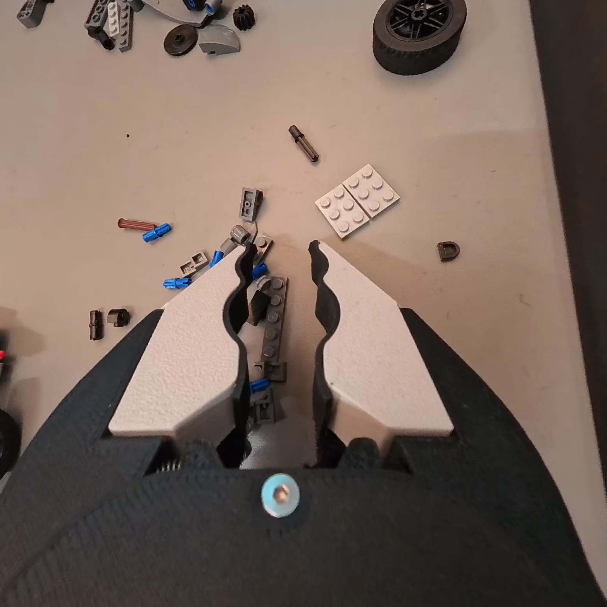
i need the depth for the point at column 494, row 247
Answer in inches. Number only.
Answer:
5.5
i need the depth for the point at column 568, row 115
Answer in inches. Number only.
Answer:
5.2
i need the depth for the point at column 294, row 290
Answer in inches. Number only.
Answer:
6.0
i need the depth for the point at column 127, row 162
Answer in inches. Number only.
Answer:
7.2
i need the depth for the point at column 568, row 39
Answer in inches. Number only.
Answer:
5.2
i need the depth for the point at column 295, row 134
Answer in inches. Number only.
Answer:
6.2
